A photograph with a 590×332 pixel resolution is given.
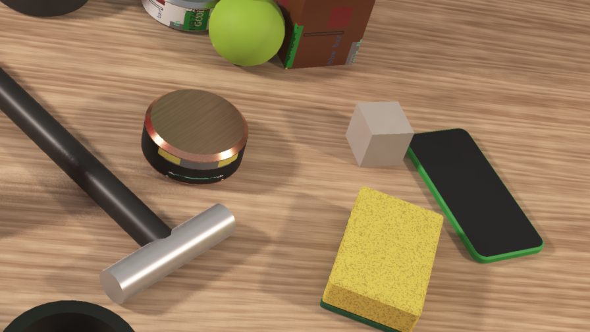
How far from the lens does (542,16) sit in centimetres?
108.8

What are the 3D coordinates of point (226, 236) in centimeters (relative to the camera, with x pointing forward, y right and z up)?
(74.1, -5.3, -5.4)

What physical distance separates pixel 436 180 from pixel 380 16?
0.24 metres

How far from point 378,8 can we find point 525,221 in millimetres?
308

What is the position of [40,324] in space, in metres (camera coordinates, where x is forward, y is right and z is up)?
(0.642, -0.169, -0.105)

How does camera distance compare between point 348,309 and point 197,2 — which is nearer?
point 348,309

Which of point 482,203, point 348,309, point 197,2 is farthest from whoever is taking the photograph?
point 197,2

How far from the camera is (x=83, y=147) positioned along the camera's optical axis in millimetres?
754

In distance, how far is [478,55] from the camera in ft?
3.30

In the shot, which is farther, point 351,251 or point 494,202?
point 494,202

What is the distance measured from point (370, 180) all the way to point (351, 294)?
0.15 meters

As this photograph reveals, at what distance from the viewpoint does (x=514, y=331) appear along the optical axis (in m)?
0.76

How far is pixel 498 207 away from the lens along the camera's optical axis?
83.8 cm

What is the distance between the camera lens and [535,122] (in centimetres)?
94.7

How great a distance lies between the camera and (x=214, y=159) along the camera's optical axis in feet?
2.51

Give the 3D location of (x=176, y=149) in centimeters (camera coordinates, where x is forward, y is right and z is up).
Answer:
(76.1, -9.3, 1.3)

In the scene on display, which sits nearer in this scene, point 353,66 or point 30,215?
point 30,215

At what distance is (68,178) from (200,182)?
4.06 inches

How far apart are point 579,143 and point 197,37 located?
38.2cm

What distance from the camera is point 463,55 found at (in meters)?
1.00

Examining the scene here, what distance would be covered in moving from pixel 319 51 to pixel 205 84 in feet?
0.38

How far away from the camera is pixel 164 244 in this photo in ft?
2.30

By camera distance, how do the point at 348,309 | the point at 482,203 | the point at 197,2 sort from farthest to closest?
1. the point at 197,2
2. the point at 482,203
3. the point at 348,309
